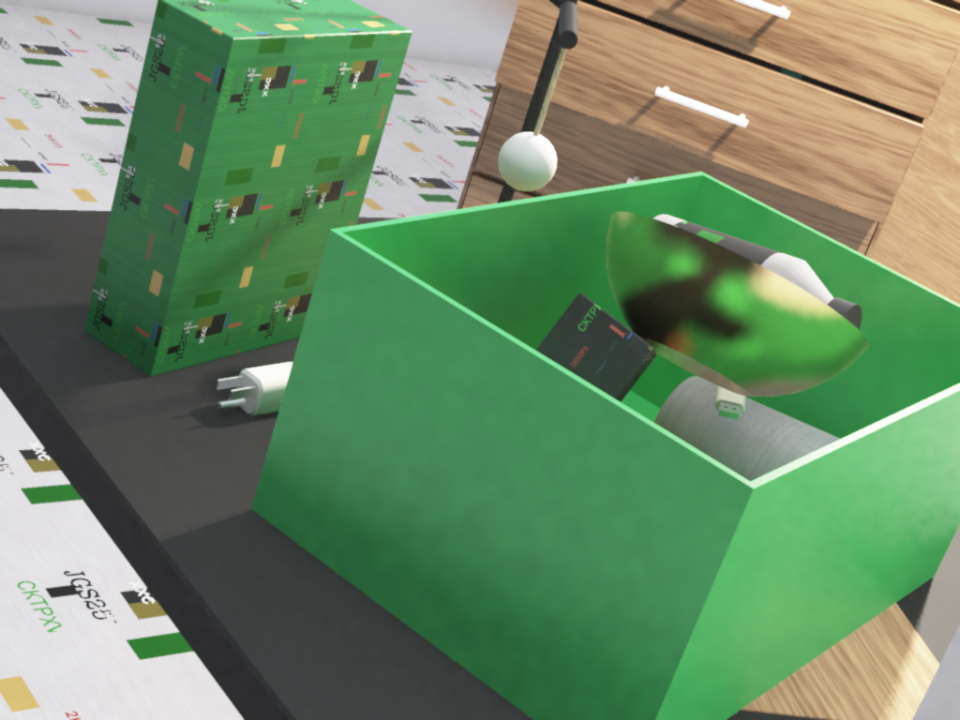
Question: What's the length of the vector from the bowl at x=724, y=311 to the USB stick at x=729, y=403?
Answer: Around 12.4 centimetres

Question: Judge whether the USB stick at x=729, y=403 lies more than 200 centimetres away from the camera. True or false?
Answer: False

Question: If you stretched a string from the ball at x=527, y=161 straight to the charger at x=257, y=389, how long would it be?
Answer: Around 25.1 centimetres

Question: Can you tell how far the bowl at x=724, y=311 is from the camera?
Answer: Around 92.1 centimetres

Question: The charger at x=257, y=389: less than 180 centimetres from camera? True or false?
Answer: True

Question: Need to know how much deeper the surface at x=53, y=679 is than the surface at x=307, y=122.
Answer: Around 69.2 centimetres

